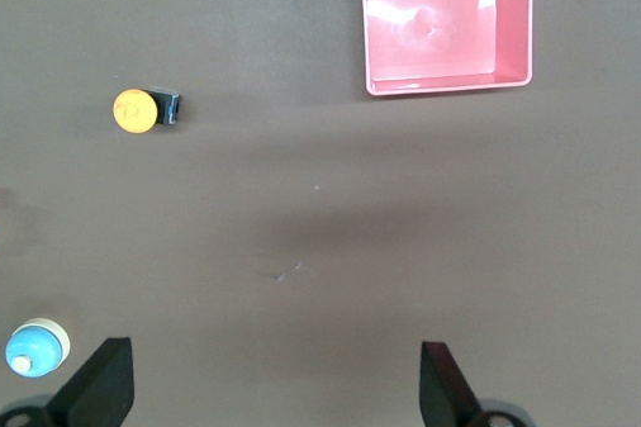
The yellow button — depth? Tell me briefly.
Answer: 17.0 inches.
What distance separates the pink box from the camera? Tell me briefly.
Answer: The camera is 19.0 inches from the pink box.
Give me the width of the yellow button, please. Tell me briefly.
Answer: Roughly 1.5 inches.
